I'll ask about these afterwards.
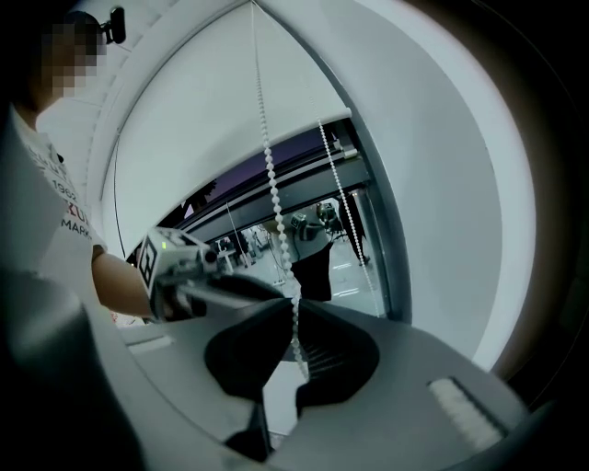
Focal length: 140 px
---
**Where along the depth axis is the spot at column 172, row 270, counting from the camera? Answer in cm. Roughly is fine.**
11 centimetres.

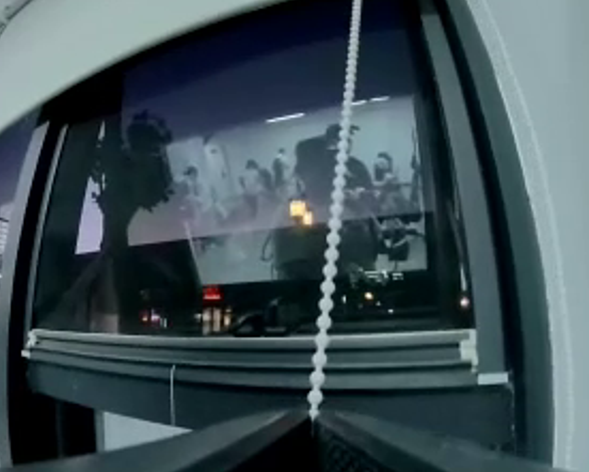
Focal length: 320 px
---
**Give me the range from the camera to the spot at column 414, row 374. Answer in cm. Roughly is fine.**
32 centimetres.

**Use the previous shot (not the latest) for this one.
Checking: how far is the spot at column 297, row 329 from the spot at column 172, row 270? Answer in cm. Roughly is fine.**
14 centimetres.

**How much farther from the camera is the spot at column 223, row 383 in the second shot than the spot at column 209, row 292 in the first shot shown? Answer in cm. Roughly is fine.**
27 centimetres.

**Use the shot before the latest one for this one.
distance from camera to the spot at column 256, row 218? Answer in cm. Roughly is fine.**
42 centimetres.

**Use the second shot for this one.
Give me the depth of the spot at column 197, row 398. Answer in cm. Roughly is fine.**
40 centimetres.

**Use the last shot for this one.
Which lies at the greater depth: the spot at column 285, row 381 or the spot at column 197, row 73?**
The spot at column 197, row 73.

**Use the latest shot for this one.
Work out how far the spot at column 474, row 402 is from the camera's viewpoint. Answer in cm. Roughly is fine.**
30 centimetres.

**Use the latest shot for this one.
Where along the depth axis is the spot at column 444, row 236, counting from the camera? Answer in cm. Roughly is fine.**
37 centimetres.

